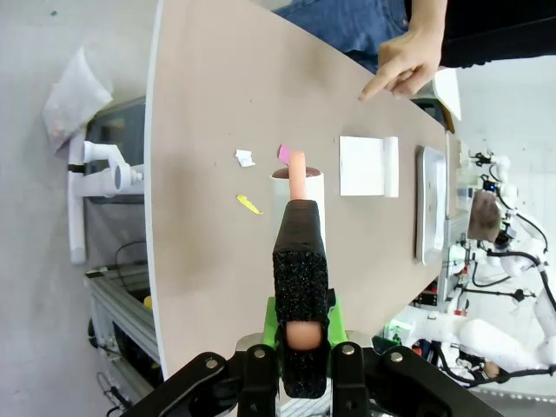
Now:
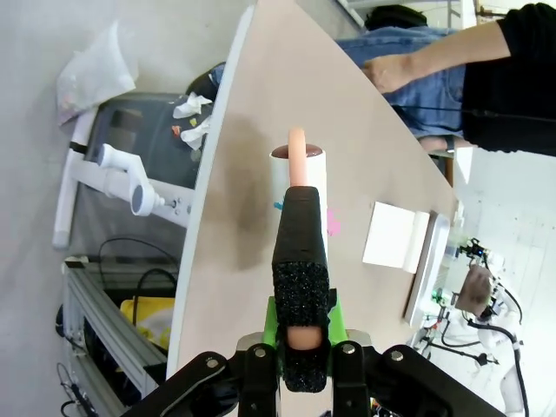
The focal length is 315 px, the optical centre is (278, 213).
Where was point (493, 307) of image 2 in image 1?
[507, 230]
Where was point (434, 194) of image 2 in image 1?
[417, 129]
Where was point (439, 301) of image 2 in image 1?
[463, 245]
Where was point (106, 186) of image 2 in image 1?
[102, 188]
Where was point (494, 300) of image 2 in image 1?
[507, 224]
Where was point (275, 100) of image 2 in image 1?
[201, 59]
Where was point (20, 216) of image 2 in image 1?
[36, 243]
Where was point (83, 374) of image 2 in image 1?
[122, 377]
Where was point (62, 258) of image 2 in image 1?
[82, 273]
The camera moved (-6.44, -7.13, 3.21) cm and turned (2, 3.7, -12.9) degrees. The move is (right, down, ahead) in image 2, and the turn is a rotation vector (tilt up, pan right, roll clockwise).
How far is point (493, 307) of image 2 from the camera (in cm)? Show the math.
In image 1: (507, 230)
Lens distortion: too large to triangulate
Depth by eye ≈ 90.2 cm
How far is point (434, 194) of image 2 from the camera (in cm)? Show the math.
In image 1: (417, 129)
Lens distortion: too large to triangulate
Depth by eye ≈ 86.1 cm
